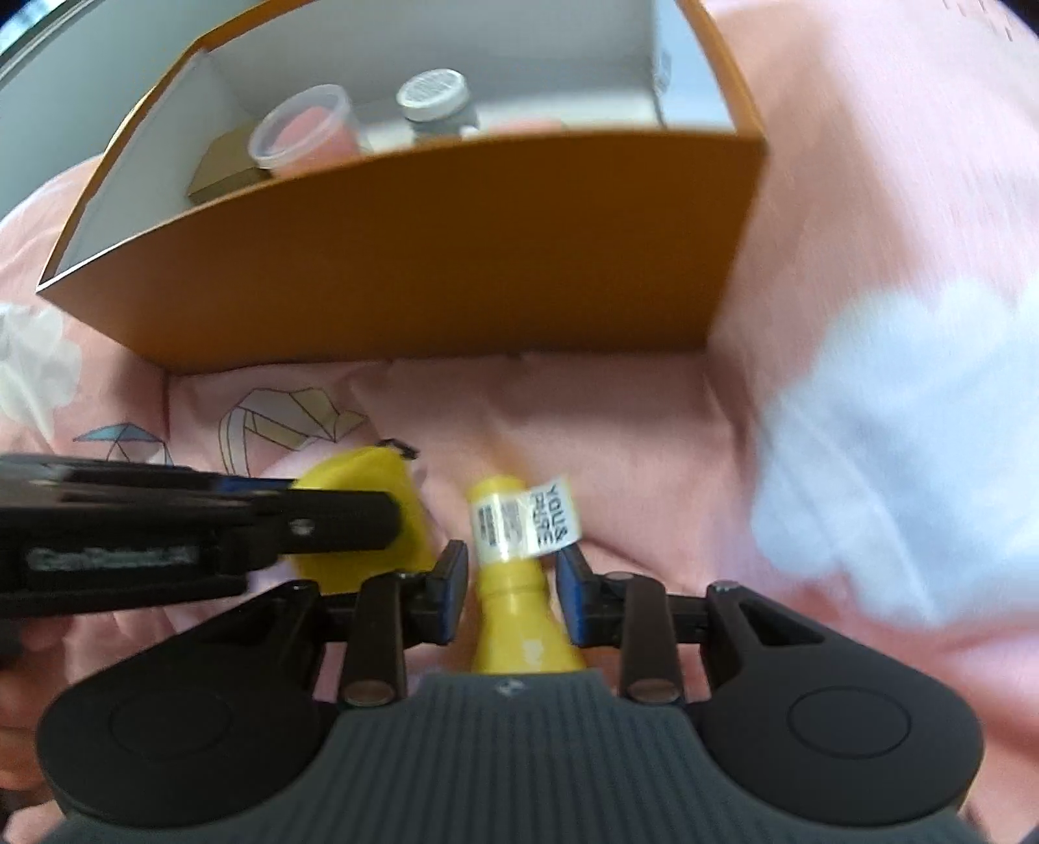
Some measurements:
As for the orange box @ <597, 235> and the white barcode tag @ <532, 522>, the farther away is the white barcode tag.
